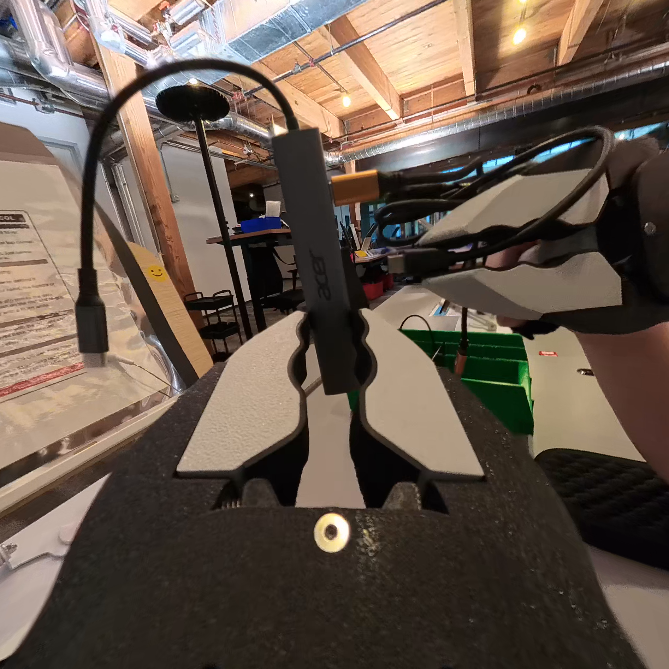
### how far away is the green bin at x=491, y=383 from the camera in this shot
About 378 mm.

### depth of the grey hub at x=315, y=251
About 129 mm.

### Please report the distance between the lens and the printed sheet at x=32, y=288.
About 287 mm.

### Report the depth value at the spot at x=14, y=397.
About 257 mm.

### Which is closer to where the photo was taken from, the copper-coloured plug at x=353, y=187 or the spot at x=360, y=25?
The copper-coloured plug at x=353, y=187.

### Which is further off, the spot at x=145, y=481 or the spot at x=51, y=196?
The spot at x=51, y=196.

### How much farther away does the spot at x=448, y=15 sit than the spot at x=25, y=101?
About 690 mm.

